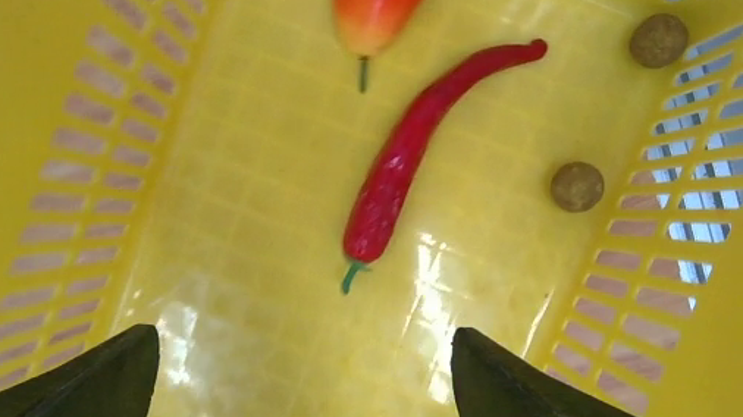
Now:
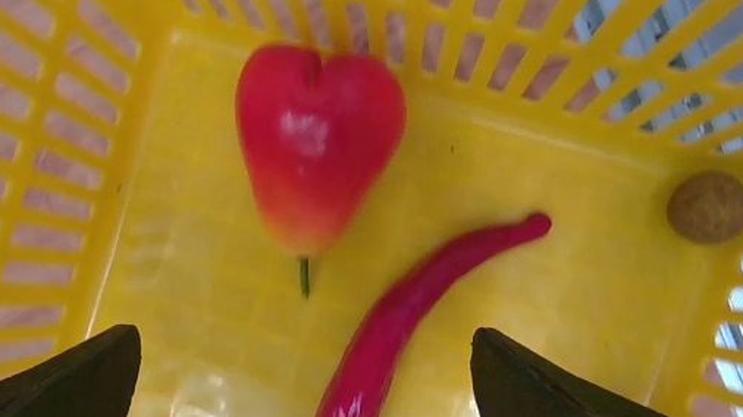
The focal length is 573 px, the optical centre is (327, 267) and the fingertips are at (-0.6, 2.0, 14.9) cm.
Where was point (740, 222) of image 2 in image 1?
[678, 48]
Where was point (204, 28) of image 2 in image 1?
out of view
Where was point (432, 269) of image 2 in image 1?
[460, 72]
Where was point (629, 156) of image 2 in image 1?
[605, 1]
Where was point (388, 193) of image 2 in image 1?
[428, 20]
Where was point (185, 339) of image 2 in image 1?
[266, 125]
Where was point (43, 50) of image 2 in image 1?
out of view
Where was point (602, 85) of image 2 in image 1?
out of view
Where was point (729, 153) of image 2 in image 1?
[673, 1]
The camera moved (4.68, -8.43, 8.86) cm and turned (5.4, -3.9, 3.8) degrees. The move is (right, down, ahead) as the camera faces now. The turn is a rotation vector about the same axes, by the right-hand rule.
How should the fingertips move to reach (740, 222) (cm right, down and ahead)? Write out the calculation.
Match in image 1: (678, 48)
Lens distortion: small
With the camera's turn undone = (678, 48) rotated by (-5.4, 3.9, -3.8) degrees = (707, 76)
Shift in y = 76 - 222 = -146 px
Pixels from centre = 76 - 267 = -191 px
Depth = (focal length * move down - pixels from centre * move ahead) / shift = (573 * (-8.43) - (-191) * 8.86) / (-146) = (-4830.39 - (-1692.26)) / (-146) = -3138.13 / (-146) = 21.5 cm
Right of the camera: about 15.7 cm
Down from the camera: about -1.7 cm
From the fingertips = (right, down, depth) - fingertips = (15.7, -1.7, 21.5) - (-0.6, 2.0, 14.9) = (16.3, -3.7, 6.6) cm
Between the fingers? no
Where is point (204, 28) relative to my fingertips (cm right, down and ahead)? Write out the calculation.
Match in image 1: out of view, so can't triangulate
Depth by eye: about 25.1 cm
Right of the camera = (x - centre x) * depth / focal length = (204 - 327) * 25.1 / 573 = -5.4 cm
Down from the camera = (y - centre y) * depth / focal length = (28 - 267) * 25.1 / 573 = -10.5 cm
From the fingertips = (right, down, depth) - fingertips = (-5.4, -10.5, 25.1) - (-0.6, 2.0, 14.9) = (-4.8, -12.5, 10.2) cm
Between the fingers? no
